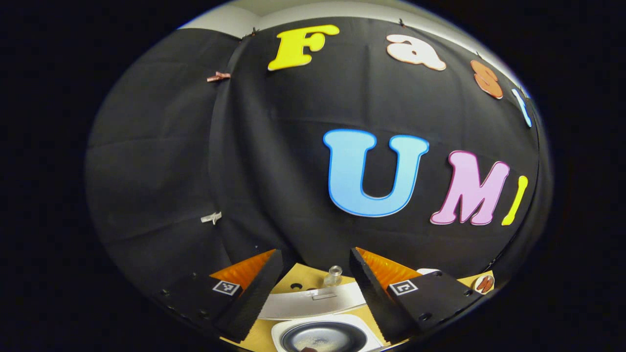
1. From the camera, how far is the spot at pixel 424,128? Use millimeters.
About 392mm.
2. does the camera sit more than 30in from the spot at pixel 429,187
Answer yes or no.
No.
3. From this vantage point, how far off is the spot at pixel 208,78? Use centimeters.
About 44.0cm.
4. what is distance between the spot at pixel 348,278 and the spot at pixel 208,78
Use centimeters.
About 119.2cm.
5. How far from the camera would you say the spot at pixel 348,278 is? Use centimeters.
About 53.5cm.
